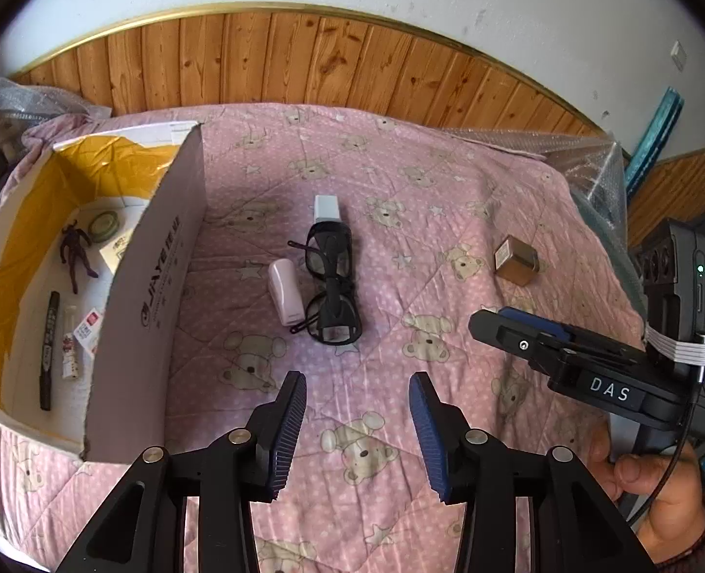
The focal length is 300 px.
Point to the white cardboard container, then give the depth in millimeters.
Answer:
(155, 291), 193 millimeters

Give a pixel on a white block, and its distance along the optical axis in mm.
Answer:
(328, 208), 352 mm

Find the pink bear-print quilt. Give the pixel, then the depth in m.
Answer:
[407,466], 0.226 m

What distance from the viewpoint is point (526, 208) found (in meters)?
0.528

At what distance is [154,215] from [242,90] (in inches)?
19.12

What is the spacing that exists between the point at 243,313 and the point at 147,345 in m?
0.107

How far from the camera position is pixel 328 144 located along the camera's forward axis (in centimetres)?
47.4

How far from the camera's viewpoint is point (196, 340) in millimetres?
247

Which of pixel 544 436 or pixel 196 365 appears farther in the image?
pixel 544 436

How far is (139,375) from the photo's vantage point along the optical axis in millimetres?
160

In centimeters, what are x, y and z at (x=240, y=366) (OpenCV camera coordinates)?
(-9.9, 7.0, 24.5)

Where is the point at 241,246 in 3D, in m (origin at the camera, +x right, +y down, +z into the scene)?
(-0.123, -0.045, 0.316)

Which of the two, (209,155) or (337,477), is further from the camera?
(209,155)

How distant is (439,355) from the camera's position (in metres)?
0.295

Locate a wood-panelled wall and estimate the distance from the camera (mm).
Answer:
[310, 62], 473 mm

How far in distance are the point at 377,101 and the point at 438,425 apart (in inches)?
25.78

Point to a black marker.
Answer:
(49, 349)

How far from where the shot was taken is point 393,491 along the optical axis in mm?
210

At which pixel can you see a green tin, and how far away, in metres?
(104, 224), 0.281 metres

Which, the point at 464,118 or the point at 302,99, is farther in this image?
the point at 464,118

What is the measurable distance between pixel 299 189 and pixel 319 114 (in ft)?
0.846

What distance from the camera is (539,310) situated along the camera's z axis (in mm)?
370

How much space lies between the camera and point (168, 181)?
0.640 feet
